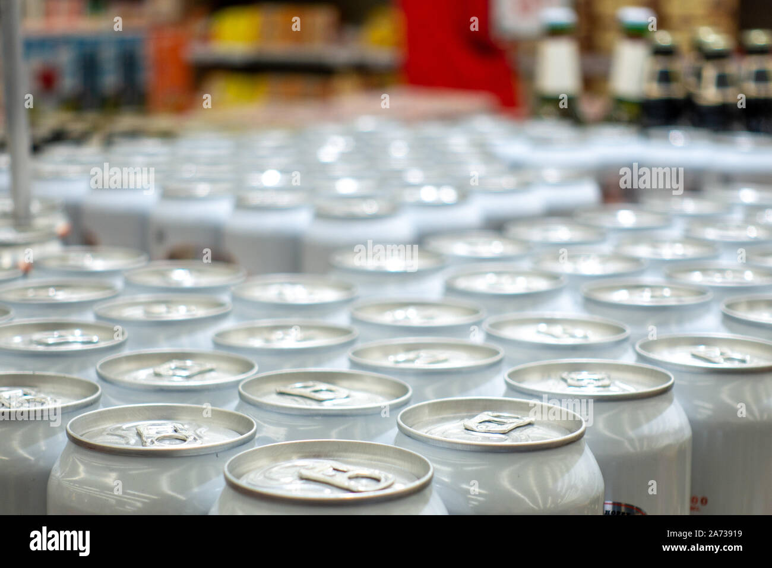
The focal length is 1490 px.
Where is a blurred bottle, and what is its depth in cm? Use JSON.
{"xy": [630, 63], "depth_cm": 114.3}
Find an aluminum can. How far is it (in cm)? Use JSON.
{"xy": [328, 481], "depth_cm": 38.8}
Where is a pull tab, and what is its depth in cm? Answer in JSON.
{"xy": [347, 477], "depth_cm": 39.1}
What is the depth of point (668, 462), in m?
0.45
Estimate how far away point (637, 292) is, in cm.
59.3
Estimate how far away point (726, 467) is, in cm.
48.1
